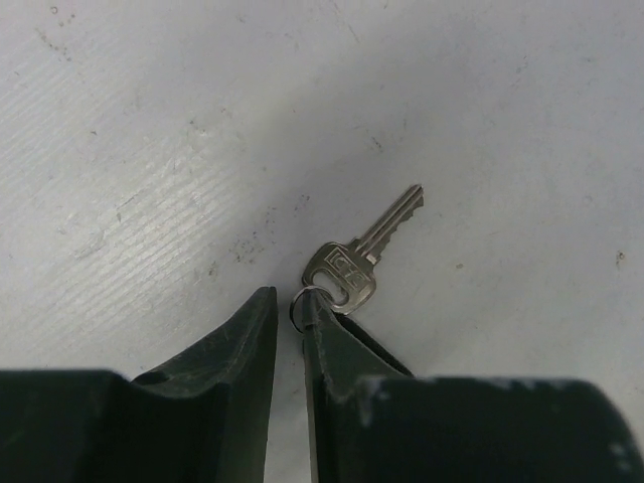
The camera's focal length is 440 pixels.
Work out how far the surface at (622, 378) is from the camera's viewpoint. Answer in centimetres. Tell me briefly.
Roughly 17.3cm.

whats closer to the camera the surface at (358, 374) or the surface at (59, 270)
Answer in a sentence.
That's the surface at (358, 374).

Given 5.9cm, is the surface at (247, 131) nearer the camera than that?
no

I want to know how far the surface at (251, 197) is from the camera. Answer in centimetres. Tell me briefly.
14.4cm, roughly.

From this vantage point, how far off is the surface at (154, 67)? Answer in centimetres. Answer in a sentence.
It's roughly 13.5cm from the lens.

